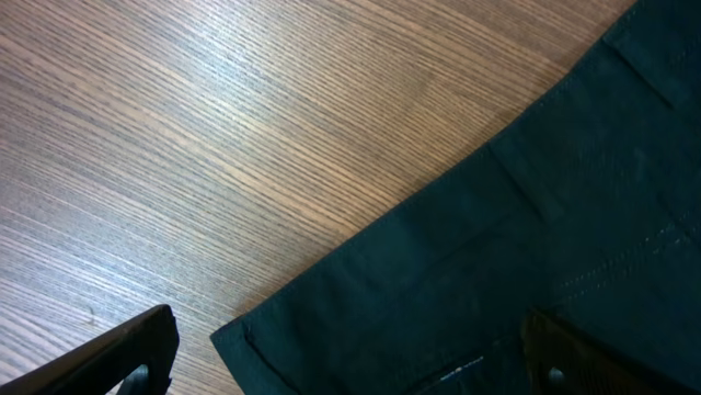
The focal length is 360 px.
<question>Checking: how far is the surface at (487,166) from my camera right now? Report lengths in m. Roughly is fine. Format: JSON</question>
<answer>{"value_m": 0.19}</answer>
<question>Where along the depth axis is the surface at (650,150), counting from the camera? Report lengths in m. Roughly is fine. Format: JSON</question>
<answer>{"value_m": 0.19}</answer>
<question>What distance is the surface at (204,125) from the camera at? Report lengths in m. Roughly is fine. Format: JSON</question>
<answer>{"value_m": 0.18}</answer>
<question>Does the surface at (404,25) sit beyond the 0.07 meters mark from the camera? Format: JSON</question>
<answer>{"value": true}</answer>
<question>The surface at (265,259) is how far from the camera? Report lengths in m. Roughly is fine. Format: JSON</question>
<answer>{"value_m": 0.19}</answer>
